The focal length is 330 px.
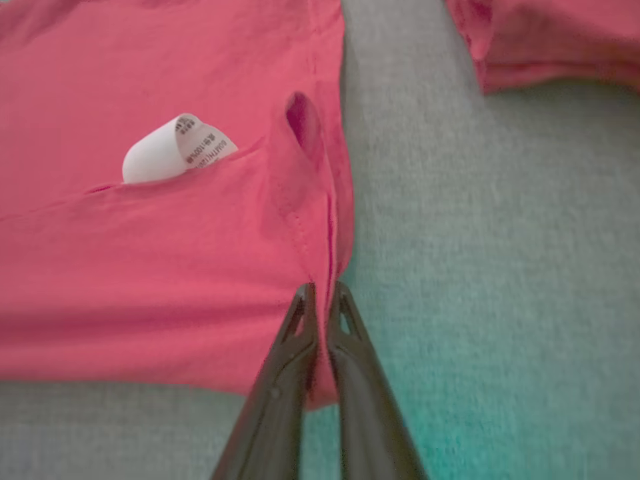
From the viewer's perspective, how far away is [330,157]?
4.96 inches

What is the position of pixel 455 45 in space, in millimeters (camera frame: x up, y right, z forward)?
(89, 62, 155)

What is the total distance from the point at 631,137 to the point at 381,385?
0.144 meters

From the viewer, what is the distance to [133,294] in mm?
113

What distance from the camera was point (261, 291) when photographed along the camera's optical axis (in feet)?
0.356

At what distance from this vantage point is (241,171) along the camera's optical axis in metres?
0.128

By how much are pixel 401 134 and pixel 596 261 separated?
8.3cm

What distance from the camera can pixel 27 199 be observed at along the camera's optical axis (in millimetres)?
135

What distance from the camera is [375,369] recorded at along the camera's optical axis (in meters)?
0.069

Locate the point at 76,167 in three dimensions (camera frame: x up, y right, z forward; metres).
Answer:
(0.031, -0.104, 0.139)

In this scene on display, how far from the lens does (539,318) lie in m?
0.104

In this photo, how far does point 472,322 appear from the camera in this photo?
0.348 feet

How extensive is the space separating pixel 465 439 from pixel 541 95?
0.137m

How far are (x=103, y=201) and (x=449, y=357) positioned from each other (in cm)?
14.0

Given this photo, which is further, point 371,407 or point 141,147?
point 141,147

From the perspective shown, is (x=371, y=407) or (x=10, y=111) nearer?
(x=371, y=407)

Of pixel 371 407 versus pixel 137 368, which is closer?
pixel 371 407

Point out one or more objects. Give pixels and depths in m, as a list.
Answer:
- curled white label (178,149): 0.120 m
